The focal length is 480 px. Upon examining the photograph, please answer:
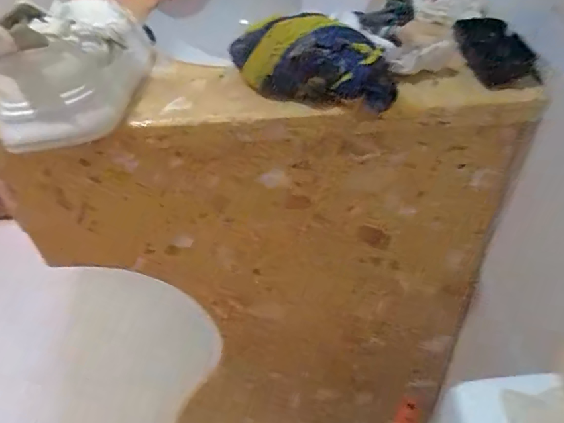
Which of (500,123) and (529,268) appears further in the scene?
(529,268)

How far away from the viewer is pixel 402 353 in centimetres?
74.8

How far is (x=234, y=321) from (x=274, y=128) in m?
0.34

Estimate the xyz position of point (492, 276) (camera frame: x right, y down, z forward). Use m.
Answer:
(0.273, 0.084, 0.611)

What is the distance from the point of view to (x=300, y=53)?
1.320ft

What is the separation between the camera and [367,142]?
1.523 ft

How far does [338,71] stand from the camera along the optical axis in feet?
1.31

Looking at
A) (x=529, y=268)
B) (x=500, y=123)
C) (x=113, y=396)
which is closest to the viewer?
(x=500, y=123)

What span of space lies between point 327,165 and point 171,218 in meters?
0.19

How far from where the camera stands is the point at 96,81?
0.42 metres

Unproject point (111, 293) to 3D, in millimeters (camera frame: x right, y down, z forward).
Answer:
(-326, 157, 913)

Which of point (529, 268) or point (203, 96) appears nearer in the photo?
point (203, 96)

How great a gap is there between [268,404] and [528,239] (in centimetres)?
54.1

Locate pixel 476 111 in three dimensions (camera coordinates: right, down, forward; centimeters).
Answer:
(17.9, -9.2, 43.4)

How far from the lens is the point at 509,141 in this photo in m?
0.48

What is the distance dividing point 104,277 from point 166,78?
0.54 meters

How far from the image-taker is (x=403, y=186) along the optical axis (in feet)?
1.72

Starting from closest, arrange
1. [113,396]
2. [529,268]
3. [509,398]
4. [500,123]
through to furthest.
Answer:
1. [509,398]
2. [500,123]
3. [529,268]
4. [113,396]

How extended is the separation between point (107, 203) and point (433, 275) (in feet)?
1.39

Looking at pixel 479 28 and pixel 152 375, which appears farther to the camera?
pixel 152 375

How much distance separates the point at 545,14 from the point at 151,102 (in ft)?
2.43

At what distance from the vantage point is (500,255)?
1.955 feet

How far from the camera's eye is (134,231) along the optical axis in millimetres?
566
